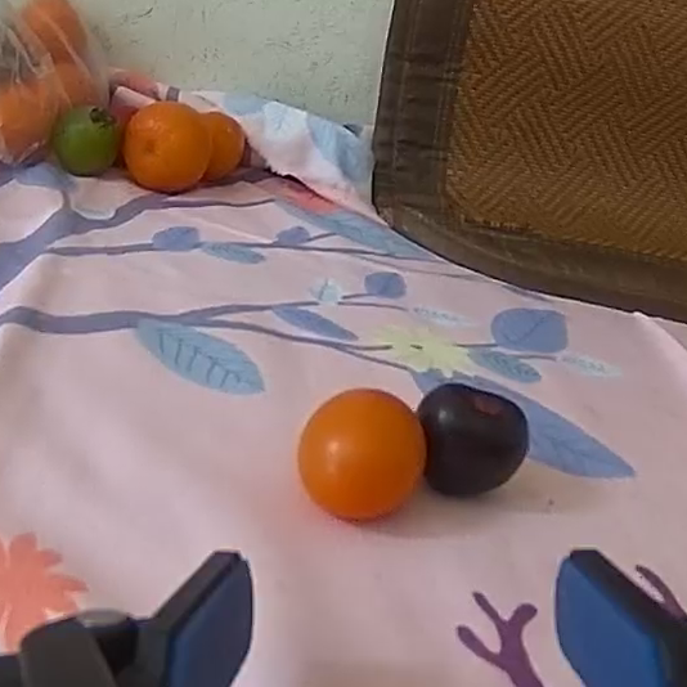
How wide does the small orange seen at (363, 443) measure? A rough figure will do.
Something like 3 centimeters.
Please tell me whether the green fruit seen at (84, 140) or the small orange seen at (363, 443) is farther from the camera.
The green fruit is further.
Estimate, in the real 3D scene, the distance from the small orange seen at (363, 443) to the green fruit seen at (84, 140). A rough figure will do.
22 centimeters
